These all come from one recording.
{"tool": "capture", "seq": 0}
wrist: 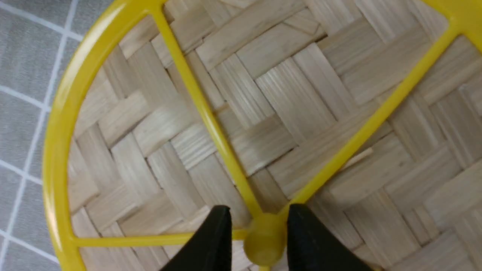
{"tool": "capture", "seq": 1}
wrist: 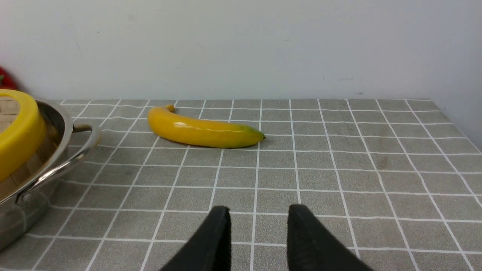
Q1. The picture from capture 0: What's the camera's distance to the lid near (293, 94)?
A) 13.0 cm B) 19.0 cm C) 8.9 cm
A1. A)

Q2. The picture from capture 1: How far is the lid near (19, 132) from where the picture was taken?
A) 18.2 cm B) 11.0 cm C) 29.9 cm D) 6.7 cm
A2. C)

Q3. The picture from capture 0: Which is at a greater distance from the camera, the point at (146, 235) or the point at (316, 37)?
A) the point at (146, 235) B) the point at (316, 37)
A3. A)

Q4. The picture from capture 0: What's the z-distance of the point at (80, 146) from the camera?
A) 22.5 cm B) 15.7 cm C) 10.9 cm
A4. B)

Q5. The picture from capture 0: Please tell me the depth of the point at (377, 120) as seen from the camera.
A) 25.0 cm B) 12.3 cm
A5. B)

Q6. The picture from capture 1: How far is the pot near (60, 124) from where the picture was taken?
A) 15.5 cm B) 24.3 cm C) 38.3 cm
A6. C)

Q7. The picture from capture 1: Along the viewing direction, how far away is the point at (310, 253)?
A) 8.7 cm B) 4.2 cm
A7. A)

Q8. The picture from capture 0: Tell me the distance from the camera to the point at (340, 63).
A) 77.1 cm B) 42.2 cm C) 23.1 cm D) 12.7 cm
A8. D)

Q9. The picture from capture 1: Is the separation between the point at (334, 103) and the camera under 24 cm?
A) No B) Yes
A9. A)

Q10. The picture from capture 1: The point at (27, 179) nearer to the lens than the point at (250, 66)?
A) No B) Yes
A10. B)

